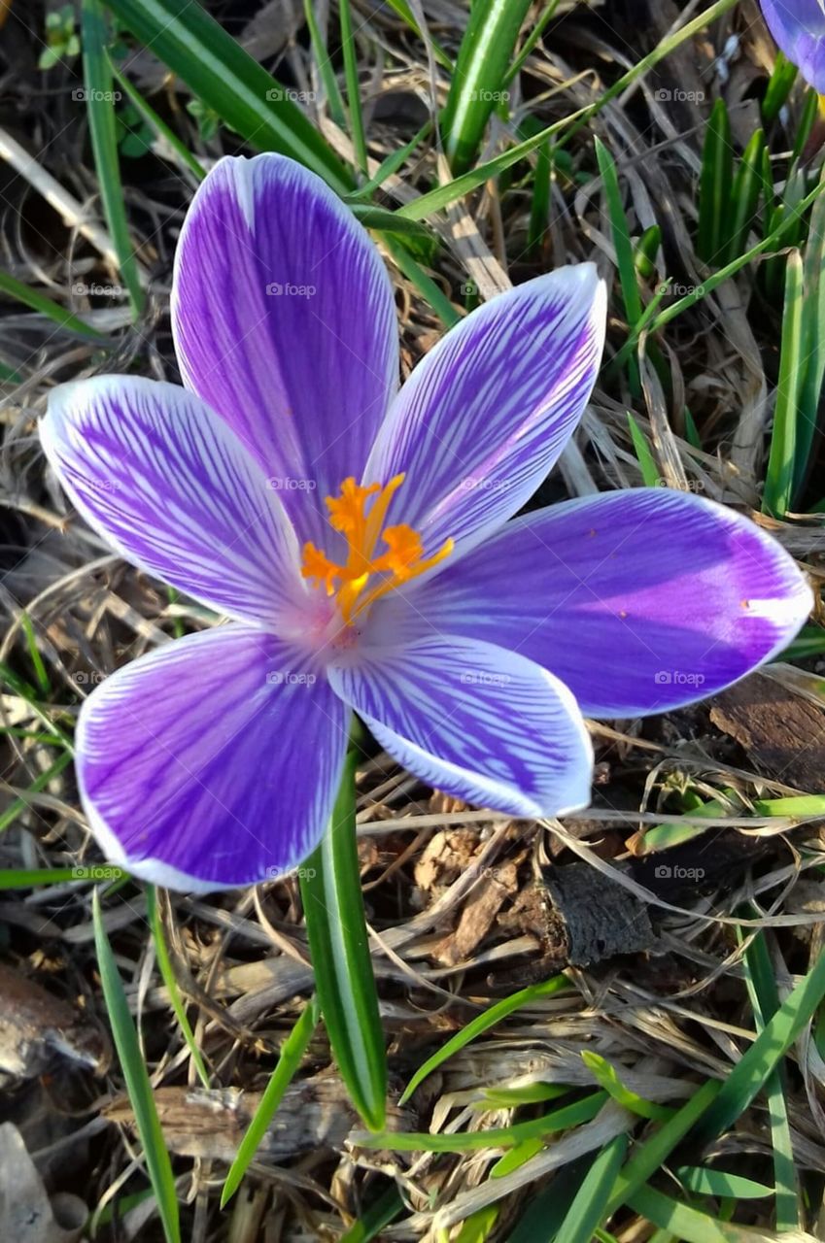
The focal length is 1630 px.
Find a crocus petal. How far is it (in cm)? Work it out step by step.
Pixel: (620, 597)
Edges: (377, 608), (810, 597)
Apparent size = √((810 - 377)² + (608 - 597)²) = 433 px
Actual size ≈ 4.3 cm
Depth = focal length · actual size / apparent size = 1630 · 4.3 / 433 = 16.2 cm
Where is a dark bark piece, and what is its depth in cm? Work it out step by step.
Pixel: (598, 915)
Edges: (545, 868), (637, 953)
Apparent size = √((637 - 545)² + (953 - 868)²) = 125 px
Actual size ≈ 1.4 cm
Depth = focal length · actual size / apparent size = 1630 · 1.4 / 125 = 18.3 cm
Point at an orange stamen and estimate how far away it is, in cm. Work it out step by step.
Pixel: (360, 549)
Edges: (342, 617), (395, 475)
Apparent size = √((395 - 342)² + (617 - 475)²) = 152 px
Actual size ≈ 1.5 cm
Depth = focal length · actual size / apparent size = 1630 · 1.5 / 152 = 16.1 cm
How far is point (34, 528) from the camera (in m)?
0.212
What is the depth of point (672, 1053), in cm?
18.3
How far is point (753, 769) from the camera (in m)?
0.190
